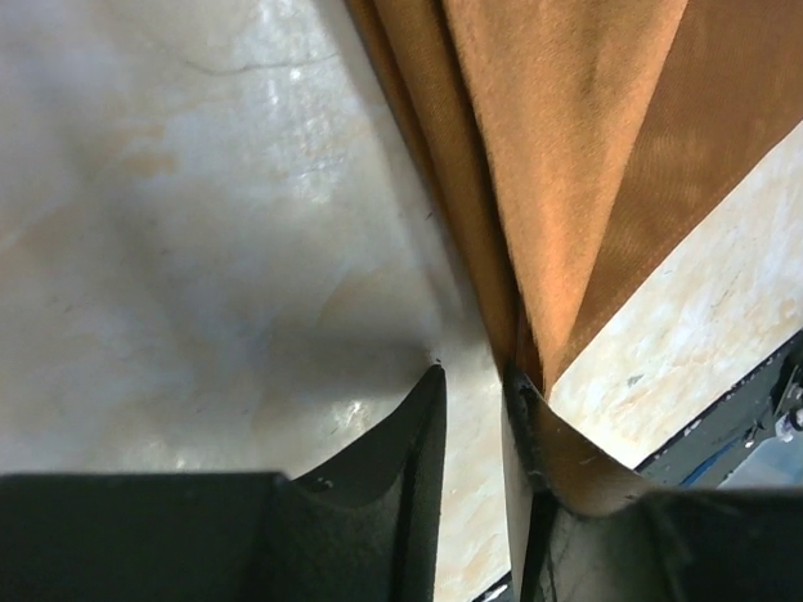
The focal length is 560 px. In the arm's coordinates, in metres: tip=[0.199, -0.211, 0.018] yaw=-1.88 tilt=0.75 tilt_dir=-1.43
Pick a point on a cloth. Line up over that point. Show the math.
Cloth: pixel (591, 112)
Spot straight below the gripper: (453, 365)
Error right in the picture: about 0.030 m
Error up in the picture: about 0.067 m
Picture right, in the arm's axes = (cos(yaw), sin(yaw)) = (cos(-1.88), sin(-1.88)) = (-0.304, -0.953)
Picture up, in the arm's axes = (-sin(yaw), cos(yaw)) = (0.953, -0.304)
Move = error right * picture right + error up * picture up = 0.030 * (-0.304, -0.953) + 0.067 * (0.953, -0.304) = (0.055, -0.049) m
Target = tip + move = (0.199, -0.211) + (0.055, -0.049) = (0.254, -0.260) m
Distance to move = sqrt(0.055^2 + (-0.049)^2) = 0.074 m
Lined up already (within 0.02 m)? 0.074 >= 0.02, so no
